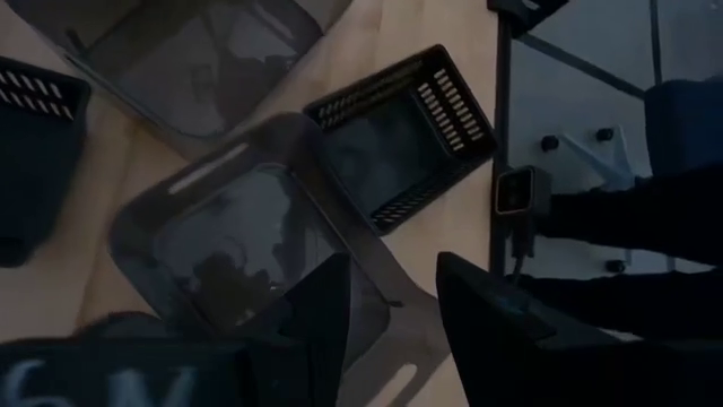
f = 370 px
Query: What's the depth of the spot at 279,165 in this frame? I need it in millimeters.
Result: 307 millimetres
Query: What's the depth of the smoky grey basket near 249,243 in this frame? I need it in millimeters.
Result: 286 millimetres
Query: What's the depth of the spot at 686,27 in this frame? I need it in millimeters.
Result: 2127 millimetres
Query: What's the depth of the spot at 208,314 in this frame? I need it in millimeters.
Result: 265 millimetres
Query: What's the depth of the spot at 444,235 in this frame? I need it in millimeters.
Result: 360 millimetres
